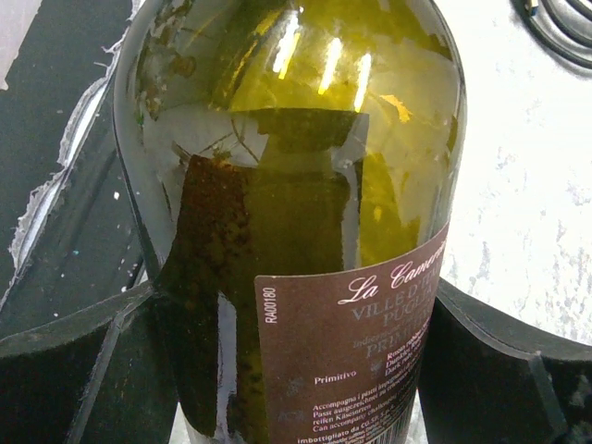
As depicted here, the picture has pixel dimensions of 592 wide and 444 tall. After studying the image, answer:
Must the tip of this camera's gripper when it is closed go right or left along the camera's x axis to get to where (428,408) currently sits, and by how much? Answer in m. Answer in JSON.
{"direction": "right", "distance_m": 0.035}

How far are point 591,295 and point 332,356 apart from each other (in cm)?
30.9

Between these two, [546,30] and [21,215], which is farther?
[546,30]

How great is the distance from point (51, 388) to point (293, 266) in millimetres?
45

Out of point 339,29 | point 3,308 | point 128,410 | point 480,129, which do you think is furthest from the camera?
point 480,129

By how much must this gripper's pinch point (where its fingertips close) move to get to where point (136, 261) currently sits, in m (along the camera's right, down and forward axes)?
(-0.103, 0.007, 0.110)

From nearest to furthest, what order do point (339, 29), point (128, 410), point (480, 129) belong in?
point (339, 29)
point (128, 410)
point (480, 129)

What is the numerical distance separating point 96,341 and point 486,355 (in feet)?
0.245

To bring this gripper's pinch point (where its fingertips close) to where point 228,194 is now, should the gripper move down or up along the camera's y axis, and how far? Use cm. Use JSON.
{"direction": "up", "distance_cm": 2.2}

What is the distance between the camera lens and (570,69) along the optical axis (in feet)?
0.972

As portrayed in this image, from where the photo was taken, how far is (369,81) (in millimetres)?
63

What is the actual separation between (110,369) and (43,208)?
206 mm

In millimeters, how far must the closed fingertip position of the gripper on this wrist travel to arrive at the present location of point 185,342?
66

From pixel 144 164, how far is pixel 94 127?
0.711 ft

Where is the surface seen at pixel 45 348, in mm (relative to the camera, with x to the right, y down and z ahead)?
(-44, 22, 72)

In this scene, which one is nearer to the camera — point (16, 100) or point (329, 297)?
point (329, 297)

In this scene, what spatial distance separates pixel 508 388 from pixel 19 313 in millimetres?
276

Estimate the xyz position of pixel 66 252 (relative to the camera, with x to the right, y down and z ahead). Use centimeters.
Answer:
(-14.2, 1.9, 25.4)

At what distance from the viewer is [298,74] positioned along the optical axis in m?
0.061

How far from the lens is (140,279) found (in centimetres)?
25.9

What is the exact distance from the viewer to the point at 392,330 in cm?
7.9

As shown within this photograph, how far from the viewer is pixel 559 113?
0.964 ft

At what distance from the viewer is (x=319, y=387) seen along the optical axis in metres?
0.079

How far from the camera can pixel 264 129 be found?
61 mm

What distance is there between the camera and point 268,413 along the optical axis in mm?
85

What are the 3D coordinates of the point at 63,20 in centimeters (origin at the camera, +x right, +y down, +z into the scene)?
(-14.5, -12.6, 25.6)

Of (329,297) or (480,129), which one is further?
(480,129)
